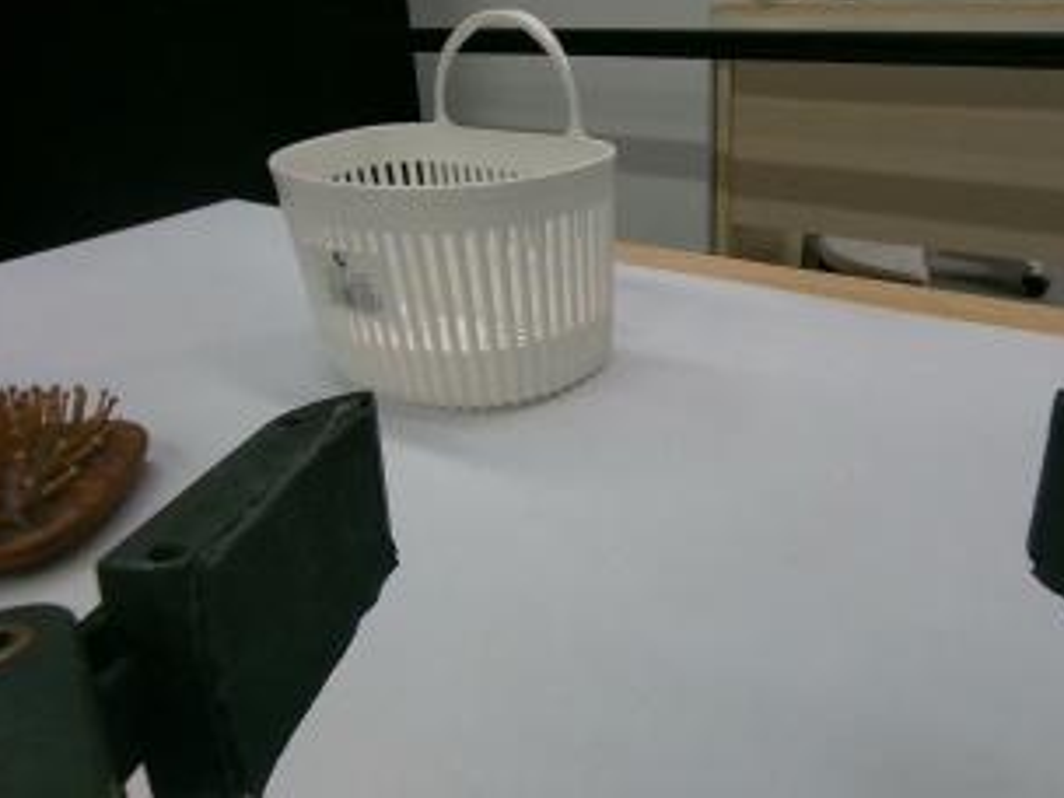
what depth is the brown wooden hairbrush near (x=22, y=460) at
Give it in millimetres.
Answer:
255 mm
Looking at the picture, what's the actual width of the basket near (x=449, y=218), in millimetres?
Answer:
145 mm
